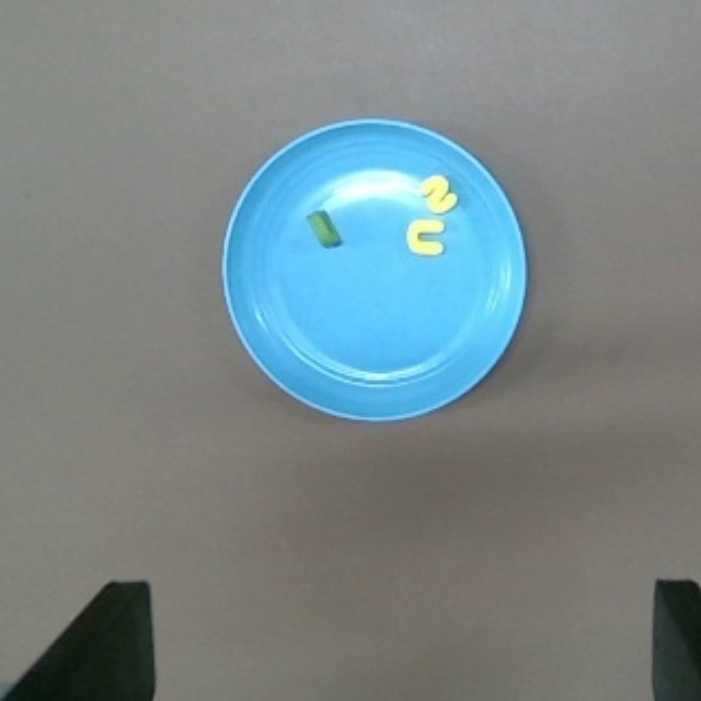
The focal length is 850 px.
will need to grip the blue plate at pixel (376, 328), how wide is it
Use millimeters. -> Somewhere near 195 mm.
